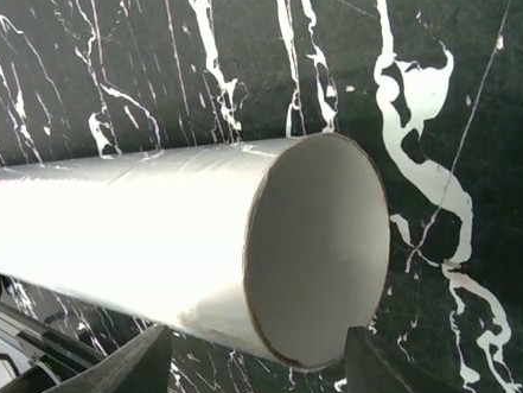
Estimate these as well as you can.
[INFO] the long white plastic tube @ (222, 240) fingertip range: 34 mm
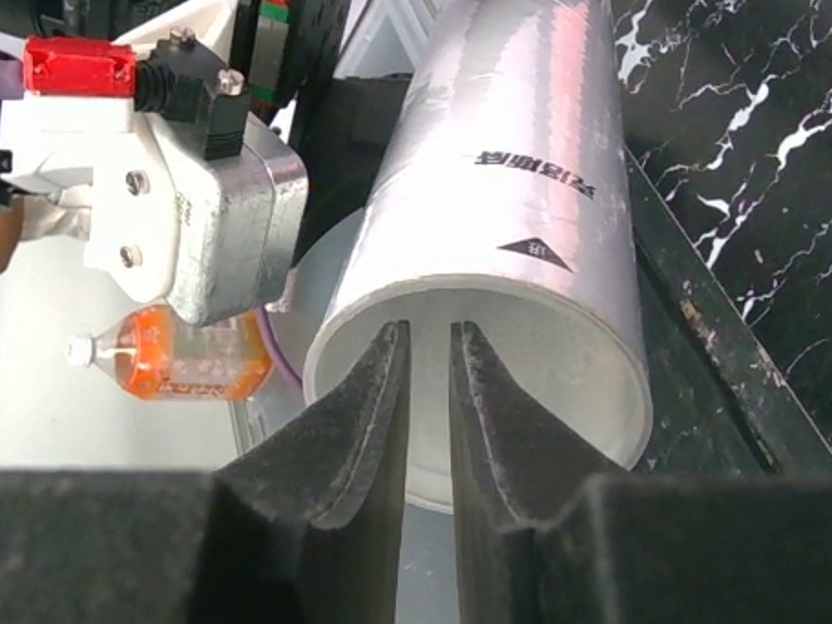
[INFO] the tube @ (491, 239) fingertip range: 23 mm
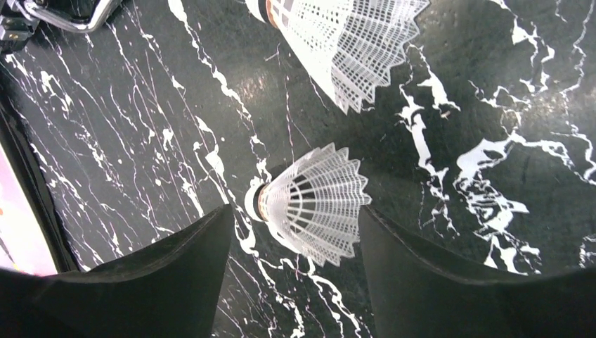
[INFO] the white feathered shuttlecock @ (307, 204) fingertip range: 46 mm
